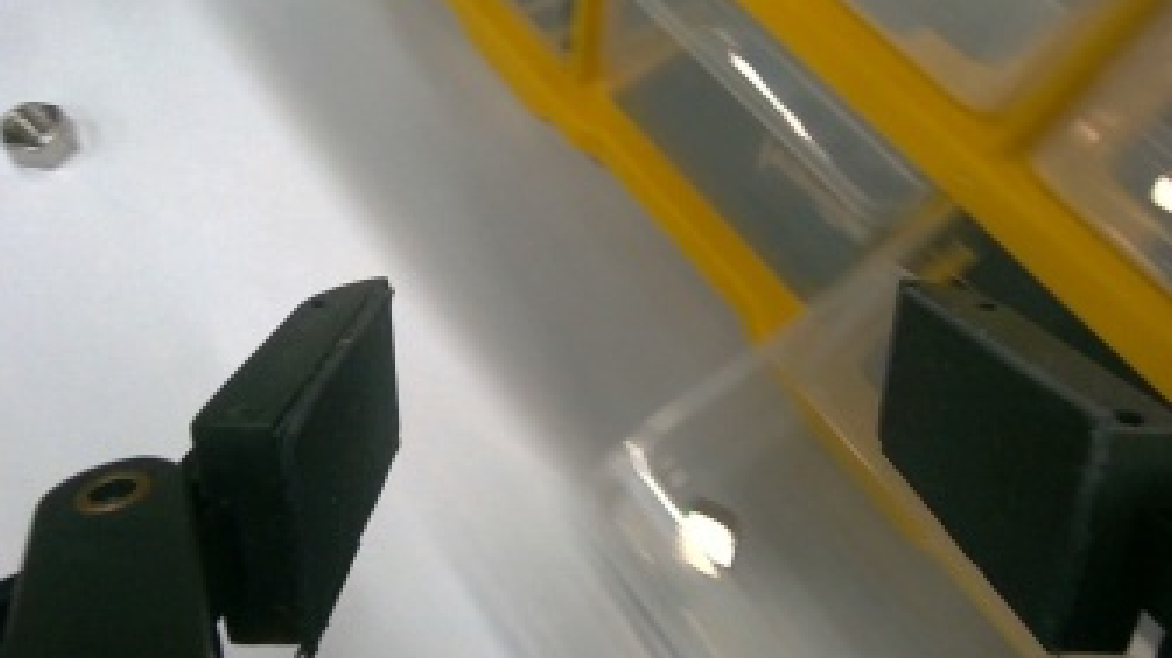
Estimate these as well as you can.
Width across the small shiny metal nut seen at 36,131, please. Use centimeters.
2.1 centimeters
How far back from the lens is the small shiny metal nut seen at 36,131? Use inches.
10.8 inches
